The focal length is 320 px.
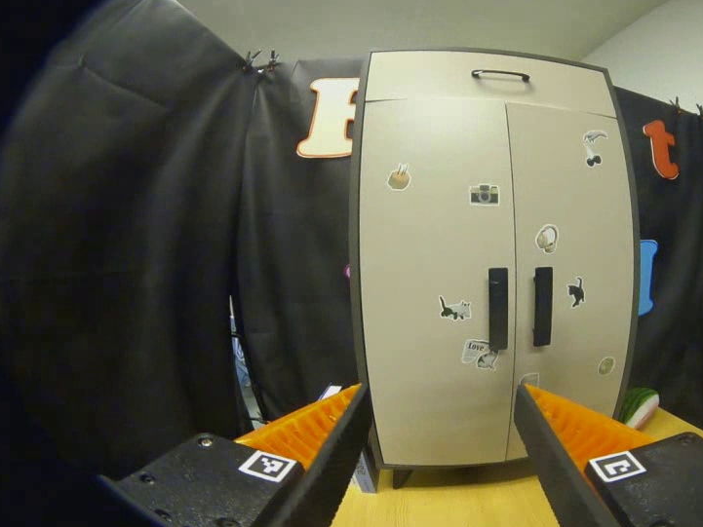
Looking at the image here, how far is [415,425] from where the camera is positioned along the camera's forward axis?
1.552 feet

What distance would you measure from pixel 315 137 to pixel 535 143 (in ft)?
2.022

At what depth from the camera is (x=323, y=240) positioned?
86.6 centimetres

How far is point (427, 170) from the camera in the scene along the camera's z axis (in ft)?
1.477

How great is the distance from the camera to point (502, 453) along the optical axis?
44.3 centimetres

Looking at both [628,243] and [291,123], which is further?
[291,123]

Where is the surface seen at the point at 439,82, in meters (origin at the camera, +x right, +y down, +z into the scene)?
(0.131, -0.369, 0.454)

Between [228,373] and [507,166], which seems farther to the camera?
[228,373]

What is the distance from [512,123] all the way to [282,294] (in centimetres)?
74.5

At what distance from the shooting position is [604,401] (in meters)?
0.386

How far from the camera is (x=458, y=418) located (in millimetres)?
455

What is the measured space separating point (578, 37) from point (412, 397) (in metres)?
2.445

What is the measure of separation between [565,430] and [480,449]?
0.509 meters

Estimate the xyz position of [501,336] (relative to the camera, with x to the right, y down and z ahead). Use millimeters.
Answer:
(222, 131, 422)

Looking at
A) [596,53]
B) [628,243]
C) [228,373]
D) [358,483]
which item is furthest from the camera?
[596,53]

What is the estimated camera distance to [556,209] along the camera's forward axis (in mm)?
403

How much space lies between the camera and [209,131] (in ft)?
2.229
